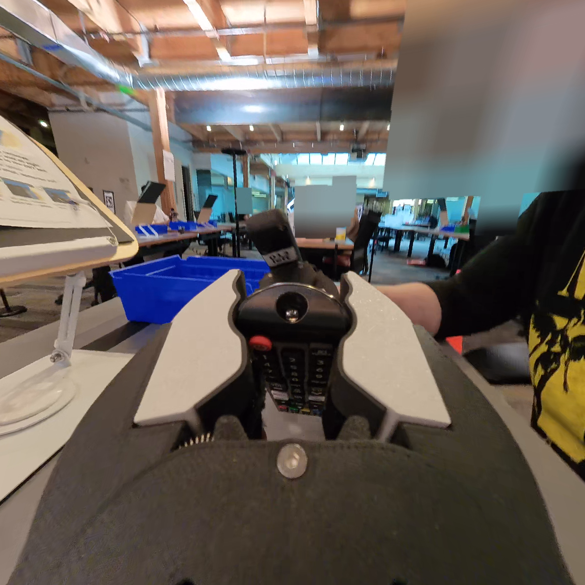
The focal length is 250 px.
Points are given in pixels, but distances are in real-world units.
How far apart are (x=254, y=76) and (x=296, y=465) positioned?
434.7 centimetres

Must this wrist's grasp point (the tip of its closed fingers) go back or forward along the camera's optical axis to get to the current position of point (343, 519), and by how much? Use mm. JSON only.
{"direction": "back", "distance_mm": 101}

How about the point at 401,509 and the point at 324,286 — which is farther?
the point at 324,286

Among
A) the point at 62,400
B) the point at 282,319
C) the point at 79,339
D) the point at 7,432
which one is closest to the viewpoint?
the point at 282,319

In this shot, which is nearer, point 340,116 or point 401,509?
point 401,509

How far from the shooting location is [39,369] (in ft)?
1.098

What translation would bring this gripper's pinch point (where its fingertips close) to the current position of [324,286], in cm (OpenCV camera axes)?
(3.7, 0.3, 13.9)

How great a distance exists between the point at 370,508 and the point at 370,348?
0.043 m

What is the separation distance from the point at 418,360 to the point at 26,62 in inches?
250.87

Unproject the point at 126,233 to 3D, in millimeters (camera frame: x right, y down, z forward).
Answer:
(-245, -88, 363)

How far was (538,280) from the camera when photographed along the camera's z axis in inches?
13.09

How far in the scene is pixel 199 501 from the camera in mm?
44

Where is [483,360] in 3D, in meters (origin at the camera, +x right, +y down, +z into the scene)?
(0.305, 0.109, 0.393)

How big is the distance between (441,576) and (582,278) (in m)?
0.381

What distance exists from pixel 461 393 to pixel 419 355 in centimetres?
1.4

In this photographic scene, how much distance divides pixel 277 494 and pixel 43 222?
36.7 centimetres

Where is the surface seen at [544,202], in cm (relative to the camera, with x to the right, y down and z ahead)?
(33.3, -11.8, 32.4)

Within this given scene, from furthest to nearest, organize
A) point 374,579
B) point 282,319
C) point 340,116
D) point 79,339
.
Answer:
point 340,116 > point 79,339 > point 282,319 > point 374,579

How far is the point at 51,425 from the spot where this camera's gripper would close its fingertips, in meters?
0.305

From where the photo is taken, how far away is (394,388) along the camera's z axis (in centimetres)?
6.7

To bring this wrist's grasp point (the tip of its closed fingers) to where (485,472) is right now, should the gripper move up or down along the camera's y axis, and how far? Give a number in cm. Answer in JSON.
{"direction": "down", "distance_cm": 4.7}

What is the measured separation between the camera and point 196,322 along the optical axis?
0.293 feet

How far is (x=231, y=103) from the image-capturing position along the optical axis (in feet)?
12.865

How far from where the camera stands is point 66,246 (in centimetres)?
24.8

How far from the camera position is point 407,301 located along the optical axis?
0.403 meters

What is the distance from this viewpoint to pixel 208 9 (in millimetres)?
2802
